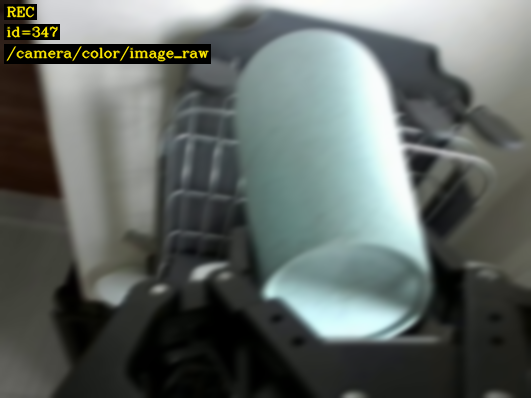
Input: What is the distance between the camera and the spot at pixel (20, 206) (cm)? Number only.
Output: 187.8
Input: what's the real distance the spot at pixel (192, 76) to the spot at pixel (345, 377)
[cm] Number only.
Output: 26.8
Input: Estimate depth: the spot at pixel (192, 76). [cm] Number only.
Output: 30.2
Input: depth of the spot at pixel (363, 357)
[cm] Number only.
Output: 9.1
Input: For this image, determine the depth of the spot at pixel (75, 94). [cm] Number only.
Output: 46.0
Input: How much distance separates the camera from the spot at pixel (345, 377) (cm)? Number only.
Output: 7.4
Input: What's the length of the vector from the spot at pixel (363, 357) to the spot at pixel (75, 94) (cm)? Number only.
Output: 46.7
